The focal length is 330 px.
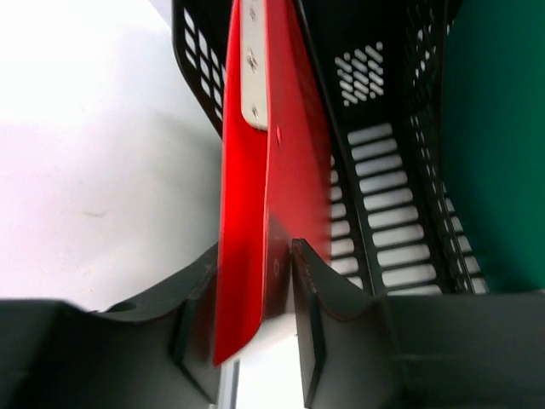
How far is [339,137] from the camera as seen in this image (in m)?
0.429

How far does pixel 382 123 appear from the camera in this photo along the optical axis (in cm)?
43.8

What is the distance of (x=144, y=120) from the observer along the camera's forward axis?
1.397 feet

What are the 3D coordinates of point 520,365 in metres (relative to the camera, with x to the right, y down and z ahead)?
(0.022, 0.014, 0.030)

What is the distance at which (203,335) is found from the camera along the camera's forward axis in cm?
9.1

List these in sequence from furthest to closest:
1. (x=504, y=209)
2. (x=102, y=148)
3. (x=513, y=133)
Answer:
(x=102, y=148) > (x=504, y=209) > (x=513, y=133)

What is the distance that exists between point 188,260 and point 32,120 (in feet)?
0.875

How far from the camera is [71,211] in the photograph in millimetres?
319

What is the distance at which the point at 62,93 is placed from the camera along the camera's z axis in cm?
31.8

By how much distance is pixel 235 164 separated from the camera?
13.5cm

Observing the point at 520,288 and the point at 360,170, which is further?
the point at 360,170

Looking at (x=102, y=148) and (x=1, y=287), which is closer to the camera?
(x=1, y=287)

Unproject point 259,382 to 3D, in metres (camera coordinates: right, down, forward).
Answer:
(-0.019, 0.208, 0.398)

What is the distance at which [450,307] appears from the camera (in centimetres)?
3.3

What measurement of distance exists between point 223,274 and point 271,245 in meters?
0.023

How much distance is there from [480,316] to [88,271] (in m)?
0.369

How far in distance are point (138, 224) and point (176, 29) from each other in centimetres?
25.4

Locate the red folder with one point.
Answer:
(289,153)
